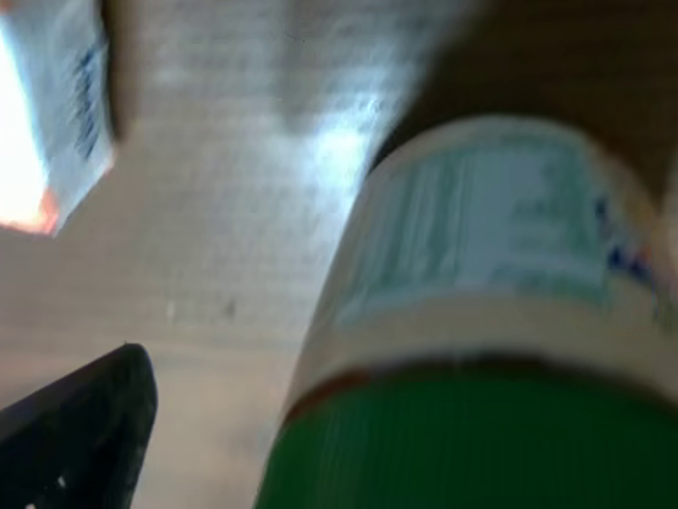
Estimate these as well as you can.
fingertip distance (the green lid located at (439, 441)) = 3.9 cm.
